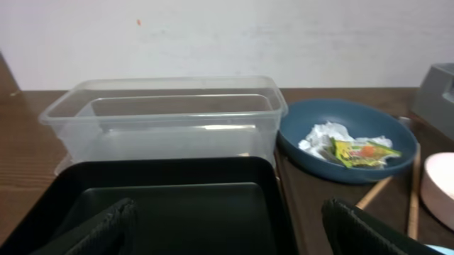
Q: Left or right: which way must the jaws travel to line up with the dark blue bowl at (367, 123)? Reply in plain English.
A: Relative to my fingers, the dark blue bowl is on my right.
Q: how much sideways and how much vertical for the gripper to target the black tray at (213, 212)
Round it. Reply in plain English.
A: The horizontal and vertical correction to target the black tray is 0.02 meters to the left and 0.15 meters down.
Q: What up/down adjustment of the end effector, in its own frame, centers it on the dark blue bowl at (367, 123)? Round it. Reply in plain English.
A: In the gripper's own frame, the vertical correction needed to align with the dark blue bowl at (367, 123) is 0.10 meters down.
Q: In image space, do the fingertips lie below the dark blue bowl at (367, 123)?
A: Yes.
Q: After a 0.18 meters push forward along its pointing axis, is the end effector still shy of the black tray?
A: No.
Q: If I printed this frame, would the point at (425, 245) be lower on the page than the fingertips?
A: Yes.
